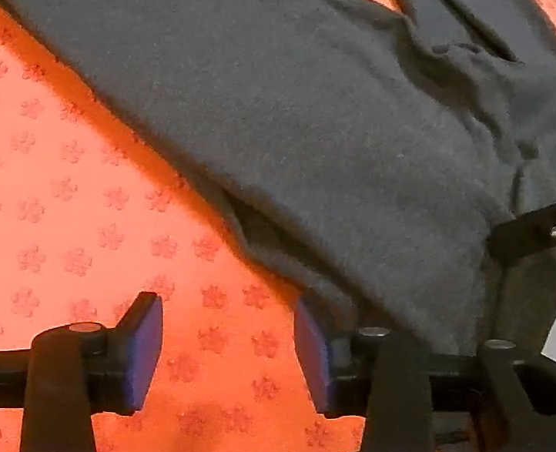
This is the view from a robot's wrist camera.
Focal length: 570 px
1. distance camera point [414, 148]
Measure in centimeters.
28.7 centimeters.
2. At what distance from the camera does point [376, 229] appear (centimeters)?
25.1 centimeters.
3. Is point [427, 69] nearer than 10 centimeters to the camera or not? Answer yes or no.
No.
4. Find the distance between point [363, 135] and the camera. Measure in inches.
10.8 inches.
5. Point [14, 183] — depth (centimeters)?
21.5 centimeters.
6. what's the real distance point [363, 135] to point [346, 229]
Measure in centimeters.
5.7 centimeters.
